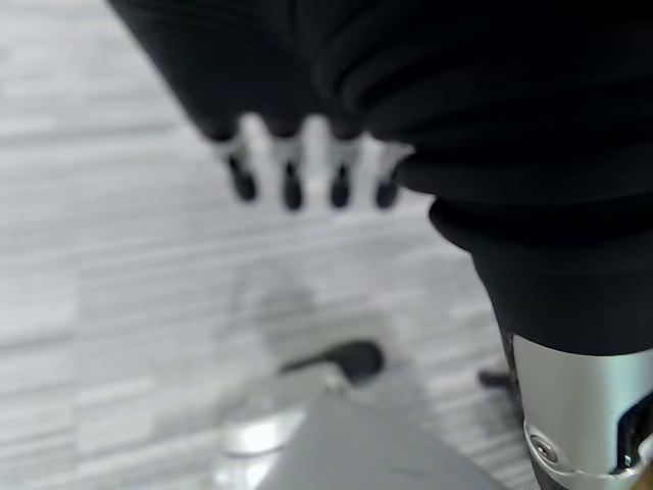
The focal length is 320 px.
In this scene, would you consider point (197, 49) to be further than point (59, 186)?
No

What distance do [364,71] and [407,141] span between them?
0.019 meters

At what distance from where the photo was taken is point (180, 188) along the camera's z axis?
1.957ft

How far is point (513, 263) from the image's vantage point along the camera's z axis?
83 millimetres

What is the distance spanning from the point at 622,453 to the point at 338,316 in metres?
0.471

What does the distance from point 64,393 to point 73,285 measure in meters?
0.165

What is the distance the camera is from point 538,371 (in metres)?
0.108

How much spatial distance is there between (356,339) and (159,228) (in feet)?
1.314

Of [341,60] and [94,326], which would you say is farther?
[94,326]

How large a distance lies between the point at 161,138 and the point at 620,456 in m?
0.742

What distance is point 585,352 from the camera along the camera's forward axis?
0.094 m

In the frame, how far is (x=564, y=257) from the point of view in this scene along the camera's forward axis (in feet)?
0.238

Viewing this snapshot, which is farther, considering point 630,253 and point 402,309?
point 402,309

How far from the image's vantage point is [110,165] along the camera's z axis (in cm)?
58.8

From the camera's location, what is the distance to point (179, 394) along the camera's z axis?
50.1 cm

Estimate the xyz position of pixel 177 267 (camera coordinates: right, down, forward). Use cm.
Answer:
(-26.9, 0.8, 55.1)

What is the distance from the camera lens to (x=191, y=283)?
547 mm

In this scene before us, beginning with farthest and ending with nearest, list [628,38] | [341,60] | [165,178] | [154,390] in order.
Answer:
[165,178]
[154,390]
[341,60]
[628,38]

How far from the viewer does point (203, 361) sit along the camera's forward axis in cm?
51.8

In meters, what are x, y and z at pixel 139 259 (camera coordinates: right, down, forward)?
(-0.330, -0.006, 0.544)

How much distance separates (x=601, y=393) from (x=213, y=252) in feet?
1.832

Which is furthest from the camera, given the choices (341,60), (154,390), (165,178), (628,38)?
(165,178)

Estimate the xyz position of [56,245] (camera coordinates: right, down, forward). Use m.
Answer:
(-0.457, -0.029, 0.528)
